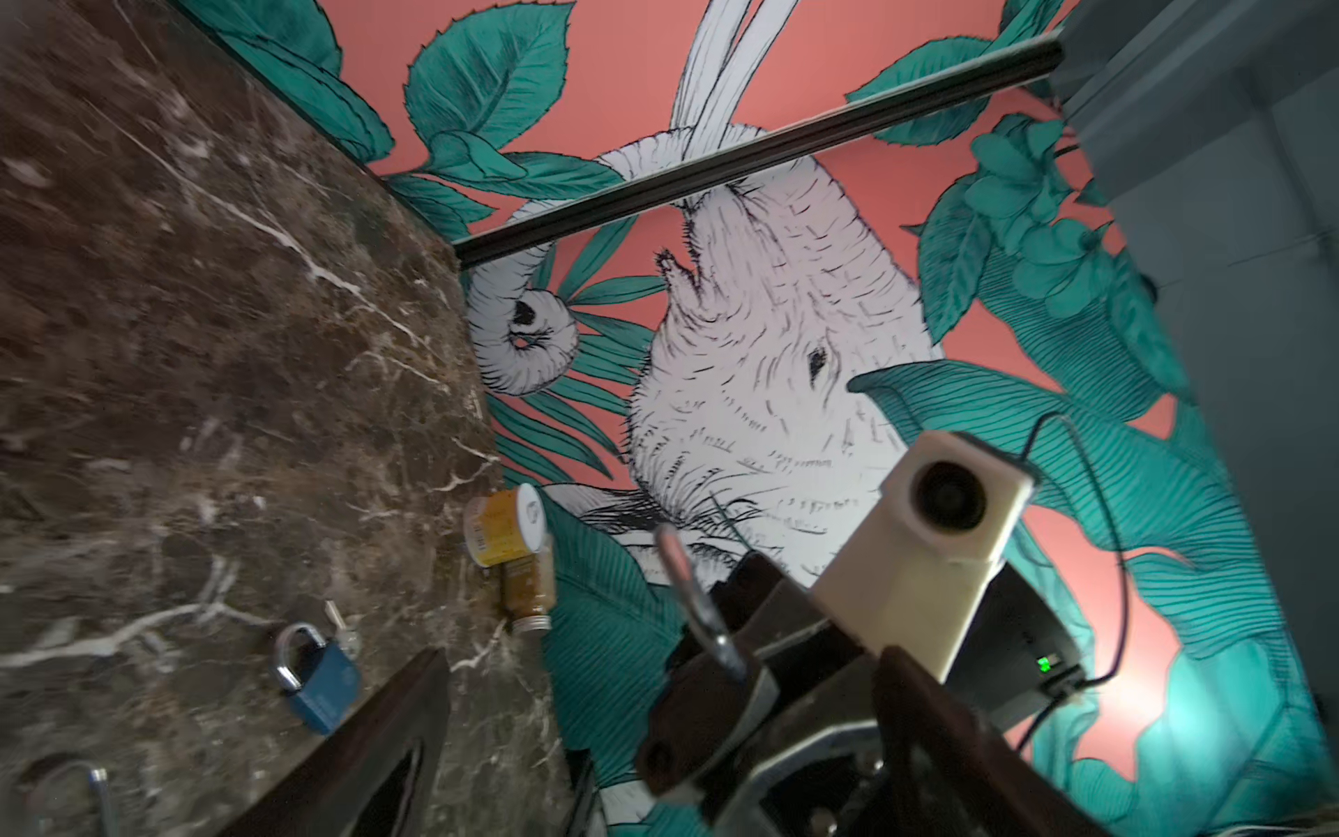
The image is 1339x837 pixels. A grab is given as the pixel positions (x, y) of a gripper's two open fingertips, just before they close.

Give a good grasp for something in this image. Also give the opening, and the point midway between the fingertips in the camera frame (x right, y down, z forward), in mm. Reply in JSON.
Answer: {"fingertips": [[268, 715], [339, 633]], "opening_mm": 61, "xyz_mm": [-210, 150, 283]}

